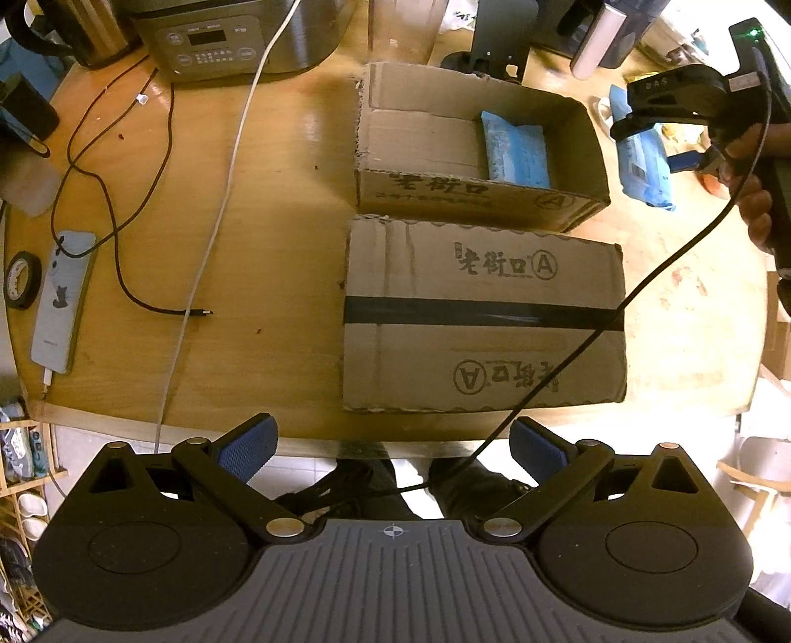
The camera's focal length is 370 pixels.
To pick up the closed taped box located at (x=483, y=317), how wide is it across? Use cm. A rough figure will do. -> 13
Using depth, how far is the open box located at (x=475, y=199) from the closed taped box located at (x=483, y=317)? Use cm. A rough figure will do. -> 12
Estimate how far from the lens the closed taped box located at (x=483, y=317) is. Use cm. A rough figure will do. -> 24
